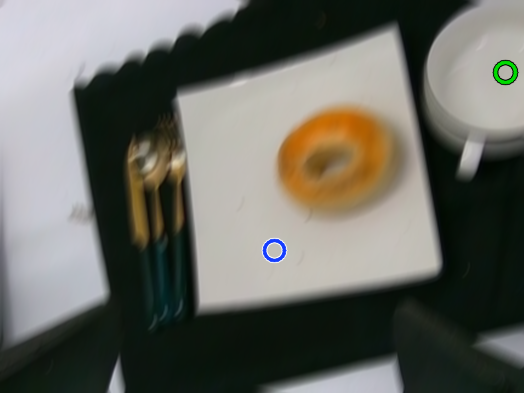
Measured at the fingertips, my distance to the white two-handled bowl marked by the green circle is 32.2 cm.
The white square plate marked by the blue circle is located 26.8 cm from the end effector's fingertips.
